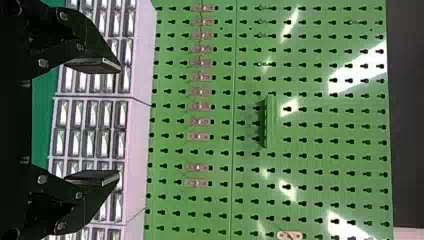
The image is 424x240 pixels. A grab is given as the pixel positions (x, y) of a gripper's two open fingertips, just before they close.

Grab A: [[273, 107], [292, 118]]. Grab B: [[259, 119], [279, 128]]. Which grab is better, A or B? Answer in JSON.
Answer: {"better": "B", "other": "finger_hits_object"}

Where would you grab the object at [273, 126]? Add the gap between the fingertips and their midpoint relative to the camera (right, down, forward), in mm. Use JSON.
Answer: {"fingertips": [[260, 123], [278, 124]], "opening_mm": 52, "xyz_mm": [170, 6, 655]}

